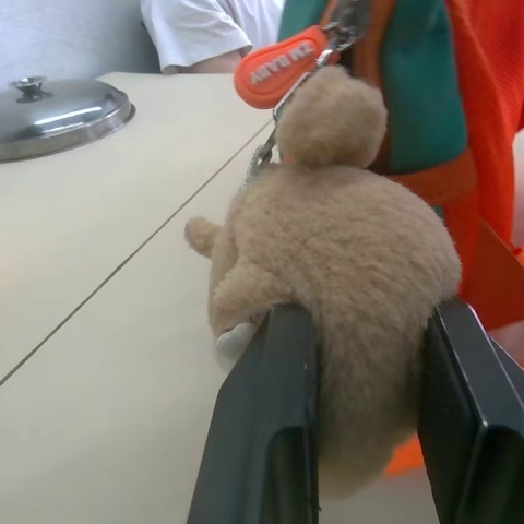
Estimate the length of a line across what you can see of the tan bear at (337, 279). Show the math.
Real size ≈ 5.4 cm
Endpoints: (216, 339), (446, 227)
Size in pixels = √((446 − 216)² + (339 − 227)²) = 256 px
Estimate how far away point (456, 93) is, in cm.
12.7
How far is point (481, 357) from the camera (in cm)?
6.5
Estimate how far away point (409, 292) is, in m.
0.075
